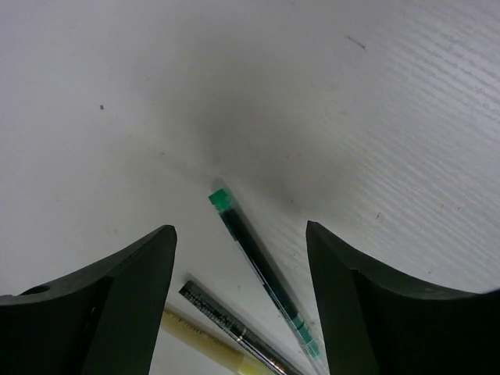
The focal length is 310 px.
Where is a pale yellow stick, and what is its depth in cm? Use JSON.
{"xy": [237, 362], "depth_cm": 20.4}
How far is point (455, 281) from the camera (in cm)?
15.1
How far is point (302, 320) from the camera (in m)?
0.183
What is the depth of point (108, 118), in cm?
17.9
